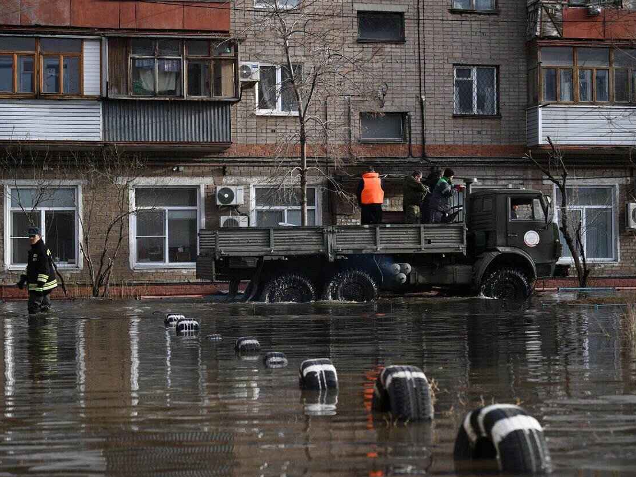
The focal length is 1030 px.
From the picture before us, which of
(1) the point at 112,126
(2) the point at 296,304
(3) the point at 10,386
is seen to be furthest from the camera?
(1) the point at 112,126

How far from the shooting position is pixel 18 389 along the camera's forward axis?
788 centimetres

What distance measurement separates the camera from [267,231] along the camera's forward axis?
2020cm

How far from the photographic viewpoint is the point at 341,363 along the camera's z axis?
9.26m

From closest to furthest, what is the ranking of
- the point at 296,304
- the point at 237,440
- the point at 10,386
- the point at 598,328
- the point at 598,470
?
the point at 598,470, the point at 237,440, the point at 10,386, the point at 598,328, the point at 296,304

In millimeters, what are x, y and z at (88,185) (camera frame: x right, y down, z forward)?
(-6131, -1417, 27530)

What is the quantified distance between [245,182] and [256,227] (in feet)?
28.9

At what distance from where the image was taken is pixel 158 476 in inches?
182

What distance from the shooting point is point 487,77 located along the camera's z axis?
30224 mm

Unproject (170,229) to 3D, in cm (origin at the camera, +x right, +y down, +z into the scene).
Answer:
(-409, -24, 2844)

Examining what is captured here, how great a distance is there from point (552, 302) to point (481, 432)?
1615cm

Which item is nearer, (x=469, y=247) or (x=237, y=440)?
(x=237, y=440)

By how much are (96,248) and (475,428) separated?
23.8 m

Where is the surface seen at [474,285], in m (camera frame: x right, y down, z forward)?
(3.21, 0.96, 21.04)

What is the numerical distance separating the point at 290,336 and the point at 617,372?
5.11 m

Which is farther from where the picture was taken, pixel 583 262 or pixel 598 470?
pixel 583 262

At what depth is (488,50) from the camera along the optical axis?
30.0 metres

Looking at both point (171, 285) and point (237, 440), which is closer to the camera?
point (237, 440)

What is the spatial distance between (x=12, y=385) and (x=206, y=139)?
19.1 meters

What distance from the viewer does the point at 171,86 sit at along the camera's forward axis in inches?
1065

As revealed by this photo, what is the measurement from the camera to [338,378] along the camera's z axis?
8.11 meters

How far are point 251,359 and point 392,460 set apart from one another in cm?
521

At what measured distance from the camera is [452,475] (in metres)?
4.51
